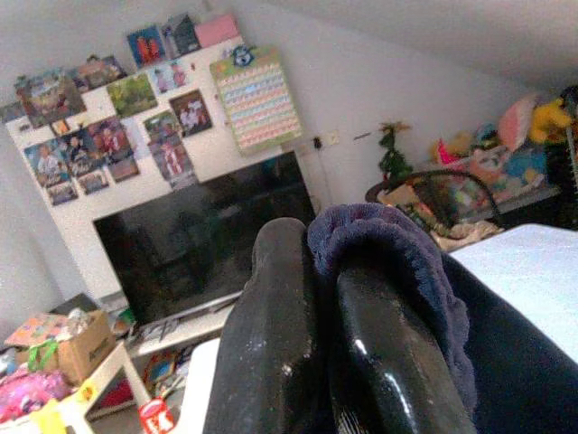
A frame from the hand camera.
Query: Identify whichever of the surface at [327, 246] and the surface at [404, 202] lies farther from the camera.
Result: surface at [404, 202]
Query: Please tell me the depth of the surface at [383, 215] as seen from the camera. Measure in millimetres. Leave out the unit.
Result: 79
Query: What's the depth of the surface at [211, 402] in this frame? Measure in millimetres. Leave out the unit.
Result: 60
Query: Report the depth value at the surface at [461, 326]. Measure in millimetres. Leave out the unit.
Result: 69
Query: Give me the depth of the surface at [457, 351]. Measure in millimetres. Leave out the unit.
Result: 69
